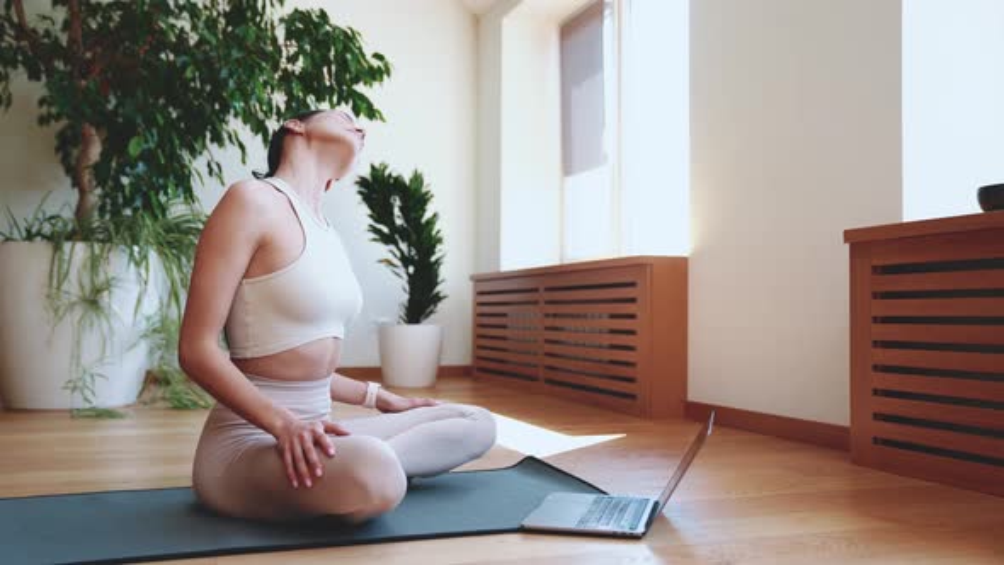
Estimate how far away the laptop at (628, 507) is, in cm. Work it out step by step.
Endpoints: (521, 528), (713, 428)
Actual size ≈ 44.5 cm
Size in the image = sqrt((713 - 521)^2 + (528 - 428)^2) = 216 px
Focal length ≈ 850 px
Distance from the camera = focal length * actual size / size in the image = 850 * 44.5 / 216 = 175.1 cm
